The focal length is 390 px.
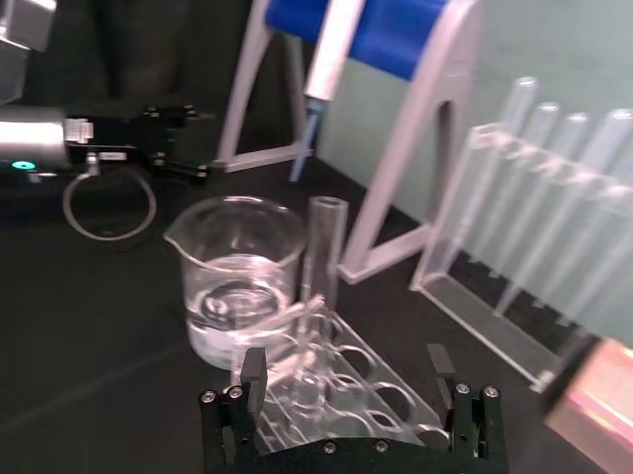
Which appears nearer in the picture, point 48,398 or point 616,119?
point 616,119

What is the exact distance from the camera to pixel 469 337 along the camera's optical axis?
384mm

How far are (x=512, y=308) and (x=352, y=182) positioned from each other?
0.31 metres

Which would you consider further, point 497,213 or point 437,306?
point 437,306

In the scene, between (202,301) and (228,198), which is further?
(228,198)

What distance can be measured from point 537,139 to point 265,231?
233mm

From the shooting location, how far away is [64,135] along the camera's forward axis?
359mm

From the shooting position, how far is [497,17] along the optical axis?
656mm

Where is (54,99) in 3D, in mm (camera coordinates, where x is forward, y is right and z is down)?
(697, -472, -251)

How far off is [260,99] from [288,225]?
71.5 cm

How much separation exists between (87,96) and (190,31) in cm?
23.4

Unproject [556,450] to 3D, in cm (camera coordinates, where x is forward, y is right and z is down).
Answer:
(30.4, 18.9, 16.8)

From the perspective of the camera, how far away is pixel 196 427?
0.28 meters

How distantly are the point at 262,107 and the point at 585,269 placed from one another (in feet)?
2.52

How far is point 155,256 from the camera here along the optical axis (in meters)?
0.43

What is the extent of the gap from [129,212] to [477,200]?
1.304 feet

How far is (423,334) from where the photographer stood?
0.38 meters

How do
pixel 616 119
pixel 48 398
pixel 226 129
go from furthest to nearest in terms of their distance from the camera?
pixel 226 129, pixel 48 398, pixel 616 119

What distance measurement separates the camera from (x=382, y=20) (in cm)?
36.8

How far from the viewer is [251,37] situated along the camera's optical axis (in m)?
0.51

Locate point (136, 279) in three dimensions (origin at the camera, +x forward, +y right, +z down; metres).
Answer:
(0.394, -0.182, 0.043)

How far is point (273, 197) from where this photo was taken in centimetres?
56.1

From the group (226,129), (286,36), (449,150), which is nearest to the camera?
(449,150)
